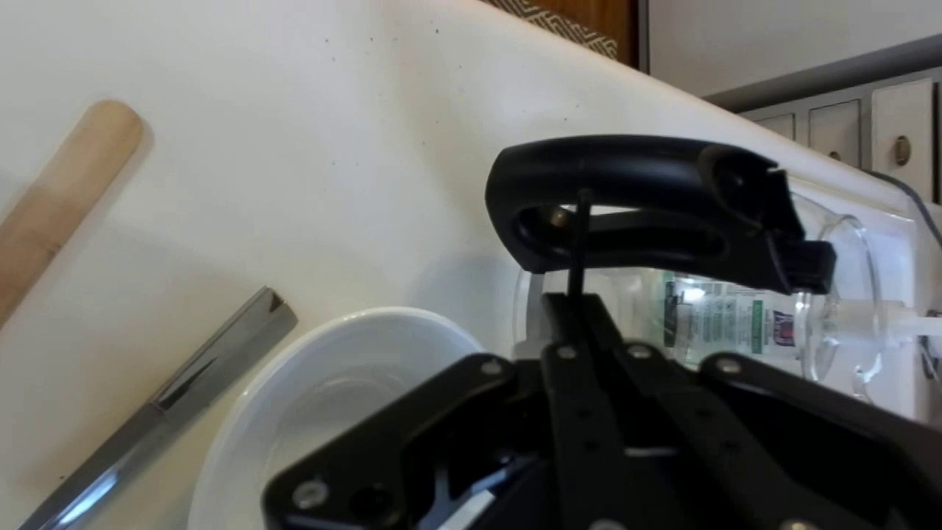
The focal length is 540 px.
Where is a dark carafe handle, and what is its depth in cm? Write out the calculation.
Pixel: (633, 174)
Edge pixels: (484, 195), (799, 221)
Apparent size = √((799 - 484)² + (221 - 195)²) = 316 px
Real size ≈ 11.9 cm
Distance from the camera = focal length · real size / apparent size = 540 · 11.9 / 316 = 20.3 cm
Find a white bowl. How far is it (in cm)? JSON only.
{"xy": [316, 405], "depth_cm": 21.2}
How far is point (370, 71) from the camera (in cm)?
23.3
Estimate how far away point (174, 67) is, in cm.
18.4
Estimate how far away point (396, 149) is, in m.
0.241
